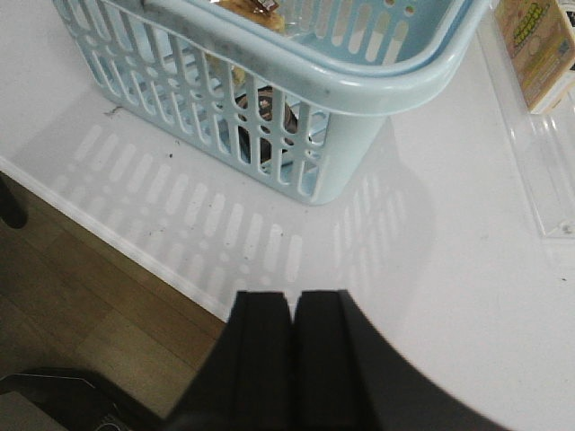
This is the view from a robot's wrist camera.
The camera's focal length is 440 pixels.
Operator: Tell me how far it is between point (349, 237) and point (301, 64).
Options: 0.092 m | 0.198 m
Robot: 0.198 m
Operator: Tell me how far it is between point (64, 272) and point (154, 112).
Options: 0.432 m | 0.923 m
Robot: 0.923 m
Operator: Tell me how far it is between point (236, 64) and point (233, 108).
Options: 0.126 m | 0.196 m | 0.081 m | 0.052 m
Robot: 0.081 m
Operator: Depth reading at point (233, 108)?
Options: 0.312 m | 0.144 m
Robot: 0.312 m
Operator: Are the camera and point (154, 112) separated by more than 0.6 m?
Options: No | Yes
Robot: No
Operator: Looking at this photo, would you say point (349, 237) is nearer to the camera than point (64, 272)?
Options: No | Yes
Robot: Yes
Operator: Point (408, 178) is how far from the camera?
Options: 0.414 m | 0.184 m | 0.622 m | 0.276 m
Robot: 0.414 m
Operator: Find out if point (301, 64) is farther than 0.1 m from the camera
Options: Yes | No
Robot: Yes
